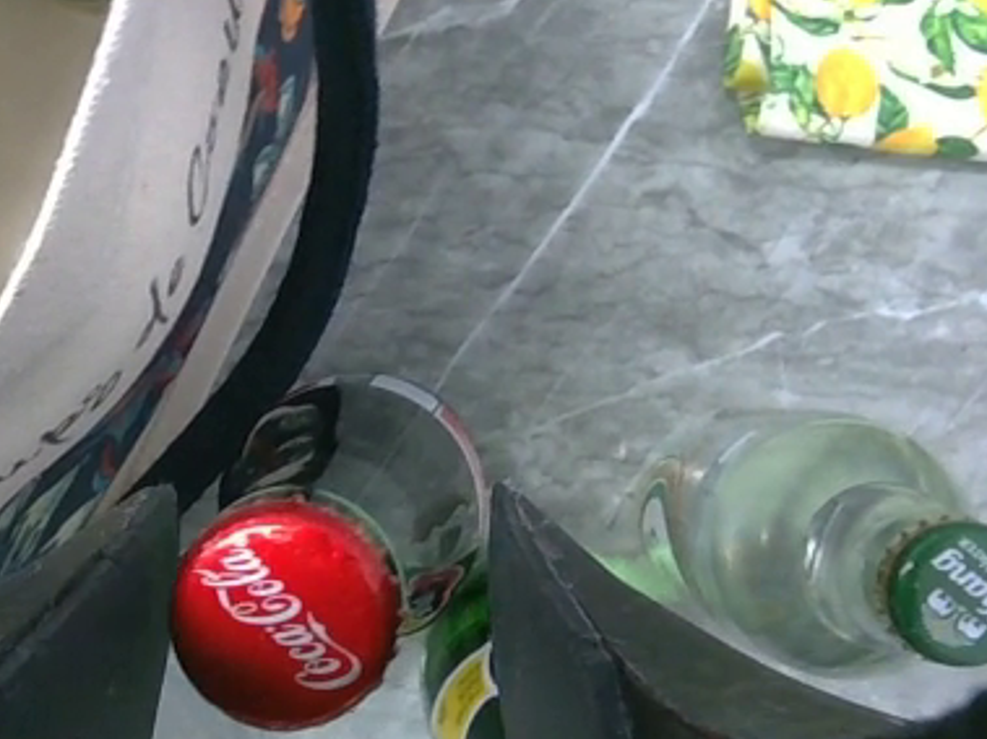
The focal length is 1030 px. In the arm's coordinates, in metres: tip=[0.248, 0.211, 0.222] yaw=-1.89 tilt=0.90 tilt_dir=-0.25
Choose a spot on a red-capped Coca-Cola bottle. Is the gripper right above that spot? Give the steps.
Red-capped Coca-Cola bottle: pixel (347, 534)
Where the gripper would land: (327, 514)
Gap right in the picture ≈ 0.007 m
Gap up in the picture ≈ 0.001 m
Picture right, in the arm's axes = (cos(yaw), sin(yaw)) = (cos(-1.89), sin(-1.89)) = (-0.314, -0.949)
Picture up, in the arm's axes = (-sin(yaw), cos(yaw)) = (0.949, -0.314)
Move = gap right * picture right + gap up * picture up = 0.007 * (-0.314, -0.949) + 0.001 * (0.949, -0.314) = (-0.001, -0.007) m
New position = tip + move = (0.248, 0.211) + (-0.001, -0.007) = (0.247, 0.204) m
Distance to move = sqrt((-0.001)^2 + (-0.007)^2) = 0.007 m
Lined up (within 0.02 m)? 0.007 < 0.02, so yes
